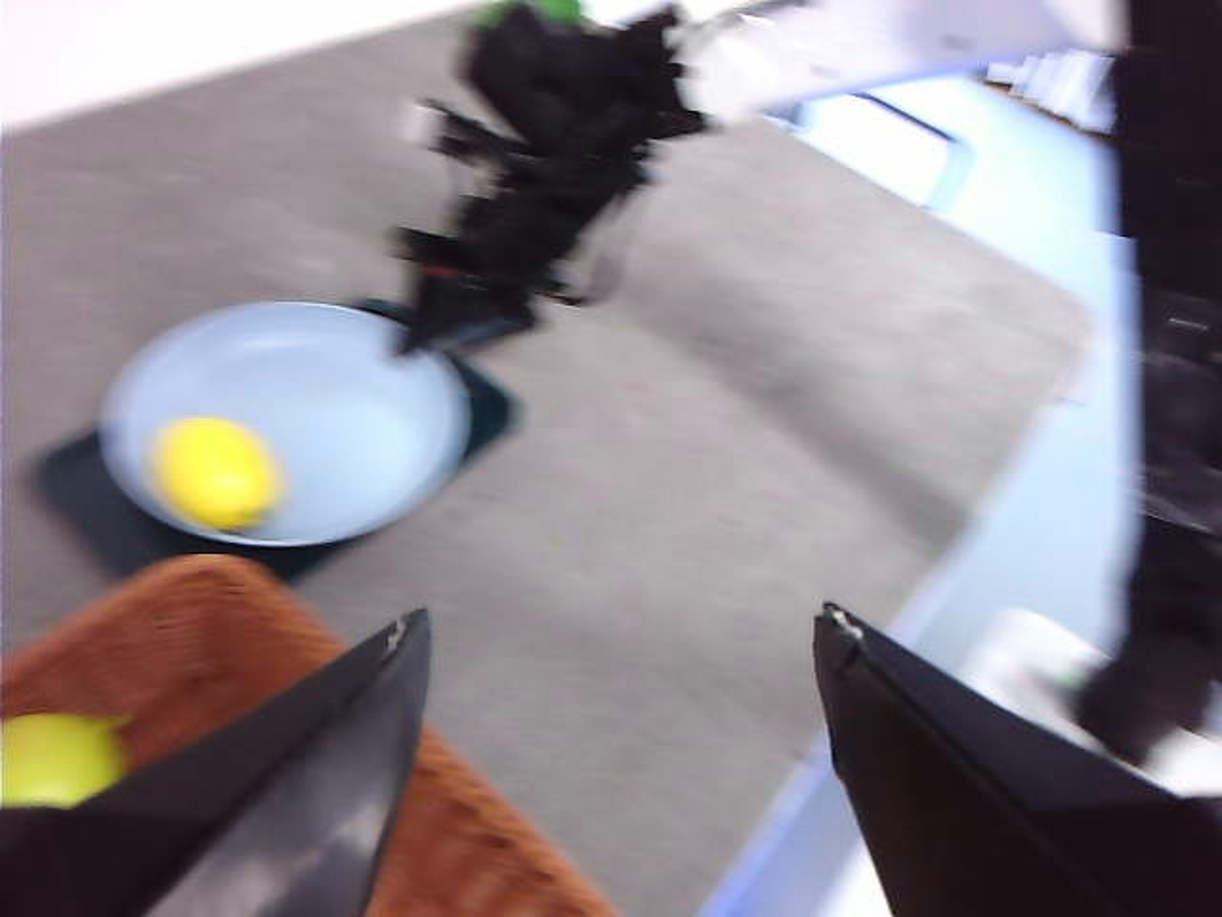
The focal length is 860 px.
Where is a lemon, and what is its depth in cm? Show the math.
Position in the image: (214, 469)
Edges: (217, 419), (217, 528)
Apparent size = 528 − 419 = 109 px
Real size ≈ 6.4 cm
Distance = focal length × real size ÷ apparent size = 860 × 6.4 ÷ 109 = 50.5 cm
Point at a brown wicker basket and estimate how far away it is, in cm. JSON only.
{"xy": [201, 639], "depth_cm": 44.7}
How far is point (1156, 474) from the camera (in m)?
0.473
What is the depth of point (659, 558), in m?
0.570
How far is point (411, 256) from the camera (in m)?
0.528
